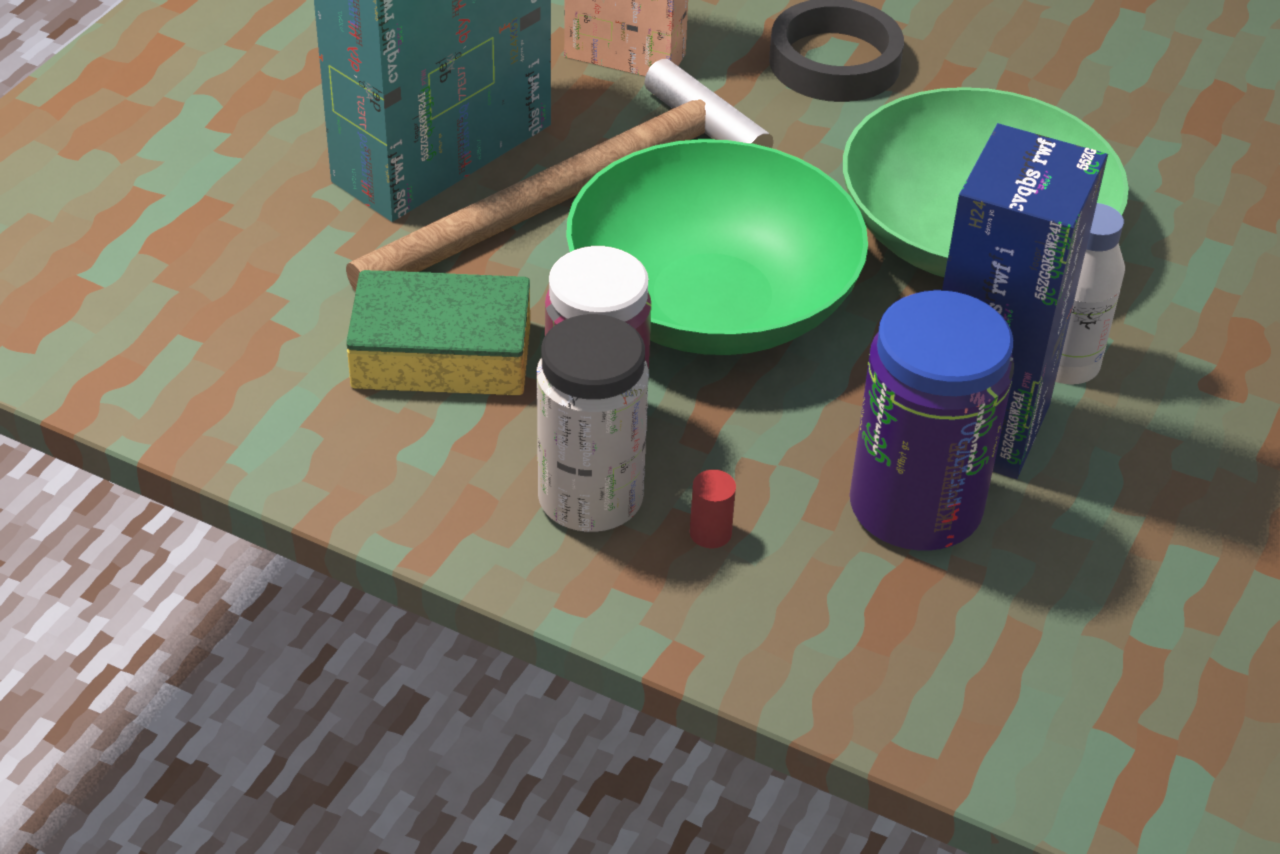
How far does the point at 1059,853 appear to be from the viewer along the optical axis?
1.09 meters

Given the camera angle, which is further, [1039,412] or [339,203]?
[339,203]

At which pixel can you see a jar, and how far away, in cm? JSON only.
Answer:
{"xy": [591, 422], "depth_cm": 116.7}

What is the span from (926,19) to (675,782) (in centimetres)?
72.7

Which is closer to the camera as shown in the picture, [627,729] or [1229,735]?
[1229,735]

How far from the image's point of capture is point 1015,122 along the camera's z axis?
1.47m

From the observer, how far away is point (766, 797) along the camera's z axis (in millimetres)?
1914

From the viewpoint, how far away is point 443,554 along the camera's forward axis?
4.011ft

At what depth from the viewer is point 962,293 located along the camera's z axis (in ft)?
3.93

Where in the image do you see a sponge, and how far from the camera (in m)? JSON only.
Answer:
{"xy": [439, 332], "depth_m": 1.298}

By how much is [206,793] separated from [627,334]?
902 millimetres

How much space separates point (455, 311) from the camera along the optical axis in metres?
1.31

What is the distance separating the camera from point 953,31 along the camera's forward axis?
1.61 meters

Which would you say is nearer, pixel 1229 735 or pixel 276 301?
pixel 1229 735

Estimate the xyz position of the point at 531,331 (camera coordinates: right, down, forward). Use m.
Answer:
(-0.070, -0.061, 1.359)

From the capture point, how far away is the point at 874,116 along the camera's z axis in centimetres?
144.7

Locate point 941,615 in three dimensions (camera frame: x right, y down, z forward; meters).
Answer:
(0.171, 0.107, 1.201)

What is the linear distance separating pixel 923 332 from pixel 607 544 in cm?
22.4

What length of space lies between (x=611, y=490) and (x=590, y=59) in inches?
18.50
